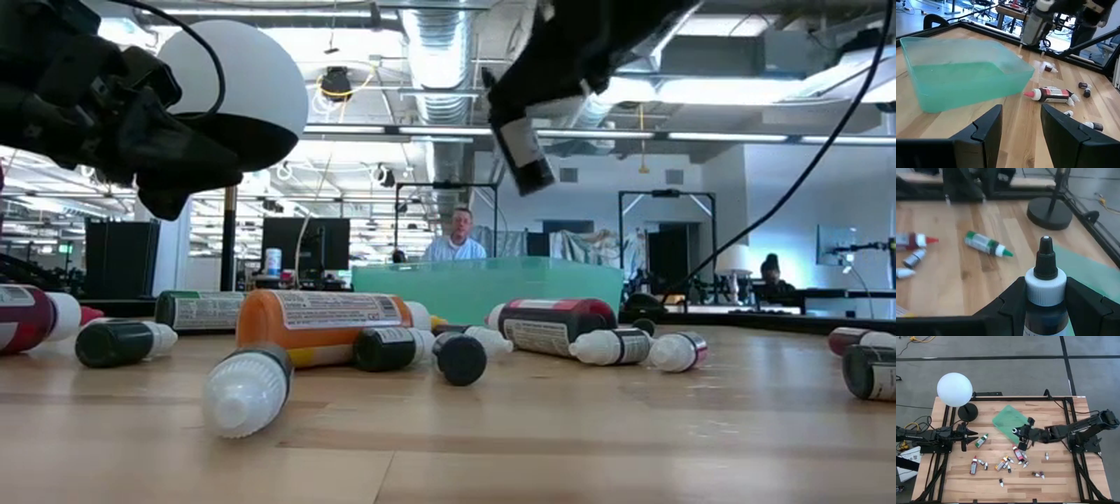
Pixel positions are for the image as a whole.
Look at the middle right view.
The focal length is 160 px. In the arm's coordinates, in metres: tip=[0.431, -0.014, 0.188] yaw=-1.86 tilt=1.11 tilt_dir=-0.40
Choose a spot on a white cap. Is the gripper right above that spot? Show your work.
White cap: pixel (1045, 284)
Going straight down, the gripper lands at: (1045, 282)
Offset right in the picture ≈ -0.005 m
Offset up in the picture ≈ -0.011 m
Picture right, in the arm's axes = (cos(yaw), sin(yaw)) = (cos(-1.86), sin(-1.86)) = (-0.285, -0.958)
Picture up, in the arm's axes = (-sin(yaw), cos(yaw)) = (0.958, -0.285)
Move = offset right · picture right + offset up · picture up = -0.005 · (-0.285, -0.958) + (-0.011) · (0.958, -0.285) = (-0.009, 0.008) m
Goal = tip + move = (0.431, -0.014) + (-0.009, 0.008) = (0.422, -0.006) m
Distance to move = √((-0.009)² + 0.008²) = 0.012 m
Lined up (within 0.02 m)? 0.012 < 0.02, so yes
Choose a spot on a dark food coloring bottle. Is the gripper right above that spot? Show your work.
Dark food coloring bottle: pixel (1044, 308)
Going straight down, the gripper lands at: (1045, 282)
Offset right in the picture ≈ -0.003 m
Offset up in the picture ≈ -0.020 m
Picture right, in the arm's axes = (cos(yaw), sin(yaw)) = (cos(-1.86), sin(-1.86)) = (-0.285, -0.958)
Picture up, in the arm's axes = (-sin(yaw), cos(yaw)) = (0.958, -0.285)
Move = offset right · picture right + offset up · picture up = -0.003 · (-0.285, -0.958) + (-0.020) · (0.958, -0.285) = (-0.018, 0.009) m
Goal = tip + move = (0.431, -0.014) + (-0.018, 0.009) = (0.413, -0.005) m
Distance to move = √((-0.018)² + 0.009²) = 0.02012 m
Lined up (within 0.02 m)? 0.02012 ≥ 0.02, so no
